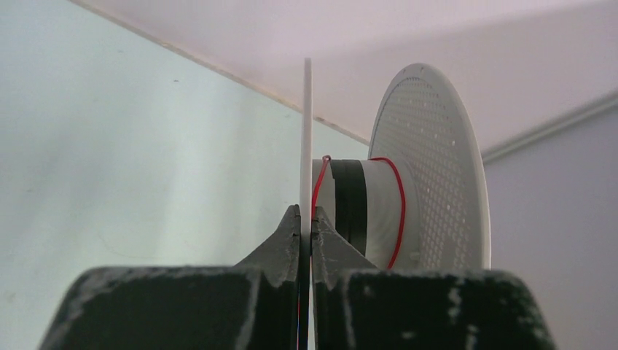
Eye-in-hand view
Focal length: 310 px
### Estimate the real-world distance between the surface at column 80, row 64 and the surface at column 29, row 71. A rough figure will do.
0.07 m

### How far does the surface at column 196, row 232 lie from the point of view of this shot? A rough figure will do.
0.51 m

### ok so the surface at column 200, row 180 and the surface at column 493, row 234, which one is further away from the camera in this shot
The surface at column 493, row 234

### Order the surface at column 150, row 102 and the surface at column 29, row 71 by distance to the camera: which is closest?
The surface at column 29, row 71

### Between the surface at column 80, row 64 and the surface at column 251, row 103, which is nearer the lens?
The surface at column 80, row 64

